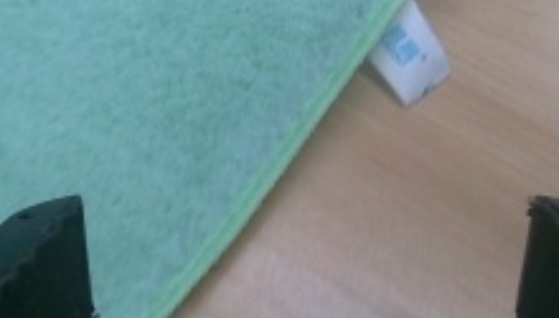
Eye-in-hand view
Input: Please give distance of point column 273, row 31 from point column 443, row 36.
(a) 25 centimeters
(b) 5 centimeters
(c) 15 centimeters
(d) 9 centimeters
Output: b
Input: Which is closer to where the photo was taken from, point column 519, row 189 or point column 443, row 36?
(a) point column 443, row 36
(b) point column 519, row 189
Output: b
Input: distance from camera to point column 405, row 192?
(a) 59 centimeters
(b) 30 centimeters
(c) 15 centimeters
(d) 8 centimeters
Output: c
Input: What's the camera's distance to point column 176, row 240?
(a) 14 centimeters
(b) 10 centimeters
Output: a
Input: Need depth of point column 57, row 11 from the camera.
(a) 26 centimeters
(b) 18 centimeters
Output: b
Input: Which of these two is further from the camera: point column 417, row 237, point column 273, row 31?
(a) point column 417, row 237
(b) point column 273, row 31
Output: b
